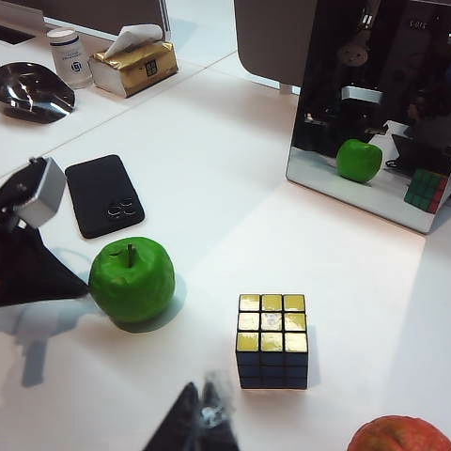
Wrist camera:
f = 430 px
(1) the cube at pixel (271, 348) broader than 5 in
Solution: No.
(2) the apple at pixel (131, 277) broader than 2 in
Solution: Yes.
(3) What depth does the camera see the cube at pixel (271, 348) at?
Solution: 334 mm.
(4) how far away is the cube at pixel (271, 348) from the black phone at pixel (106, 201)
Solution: 329 mm.
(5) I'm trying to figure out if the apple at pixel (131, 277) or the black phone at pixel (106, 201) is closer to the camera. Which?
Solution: The apple.
